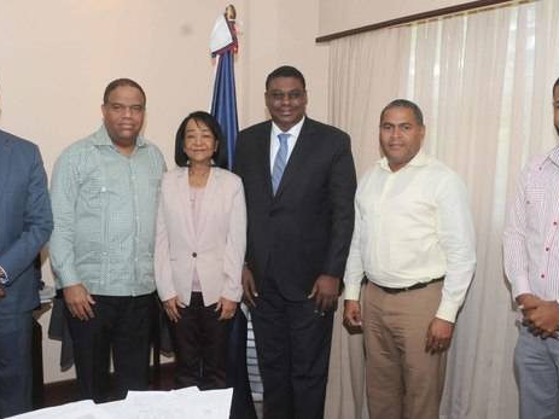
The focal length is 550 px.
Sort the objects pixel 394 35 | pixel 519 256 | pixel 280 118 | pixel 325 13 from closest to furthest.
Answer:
pixel 519 256
pixel 280 118
pixel 394 35
pixel 325 13

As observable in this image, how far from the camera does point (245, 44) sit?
3.68 m

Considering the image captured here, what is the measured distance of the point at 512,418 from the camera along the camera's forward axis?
2609 mm

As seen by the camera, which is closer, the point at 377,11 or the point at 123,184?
the point at 123,184

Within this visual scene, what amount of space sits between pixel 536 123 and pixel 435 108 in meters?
0.55

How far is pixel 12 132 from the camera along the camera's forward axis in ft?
10.1

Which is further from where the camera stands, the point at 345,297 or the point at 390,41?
the point at 390,41

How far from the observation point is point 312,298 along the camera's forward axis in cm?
249

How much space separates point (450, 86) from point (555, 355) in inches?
54.3

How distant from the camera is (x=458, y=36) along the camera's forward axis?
273cm

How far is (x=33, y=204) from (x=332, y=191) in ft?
4.21

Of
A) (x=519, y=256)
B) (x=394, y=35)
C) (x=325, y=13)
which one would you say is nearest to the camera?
(x=519, y=256)

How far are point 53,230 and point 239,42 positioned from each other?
1.98 metres

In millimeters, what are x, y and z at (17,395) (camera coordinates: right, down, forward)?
(-1084, 769, 2230)

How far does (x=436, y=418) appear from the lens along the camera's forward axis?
233 centimetres

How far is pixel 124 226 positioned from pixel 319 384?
1.15 m

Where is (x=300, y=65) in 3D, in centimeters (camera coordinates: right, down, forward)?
(13, -95, 366)

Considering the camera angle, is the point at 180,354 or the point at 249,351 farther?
the point at 249,351

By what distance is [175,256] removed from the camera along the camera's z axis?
2362mm

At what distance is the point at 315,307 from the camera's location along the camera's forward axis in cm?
249

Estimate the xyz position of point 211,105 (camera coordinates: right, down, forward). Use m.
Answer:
(-0.39, -0.59, 3.13)

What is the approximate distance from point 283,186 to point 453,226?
73 cm

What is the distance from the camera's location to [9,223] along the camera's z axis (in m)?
2.16
